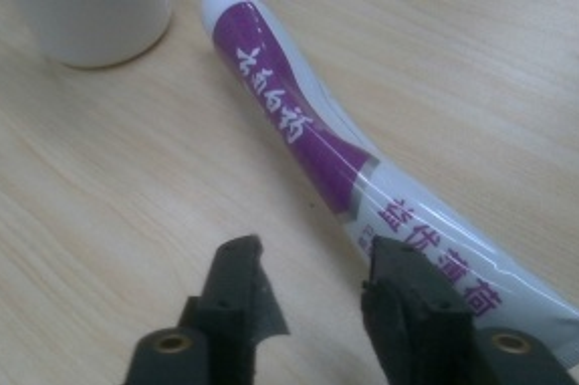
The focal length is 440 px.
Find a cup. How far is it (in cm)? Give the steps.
Position in the image: (91, 33)
Endpoints: (35, 34), (162, 34)
Apparent size = 162 - 35 = 127 px
Real size: about 5.8 cm
Distance from the camera = focal length * real size / apparent size = 440 * 5.8 / 127 = 20.1 cm
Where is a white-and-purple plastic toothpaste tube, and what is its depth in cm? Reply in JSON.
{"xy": [382, 204], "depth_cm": 12.3}
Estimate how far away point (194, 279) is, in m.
0.152
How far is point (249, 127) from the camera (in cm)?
18.6
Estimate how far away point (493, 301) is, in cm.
10.7
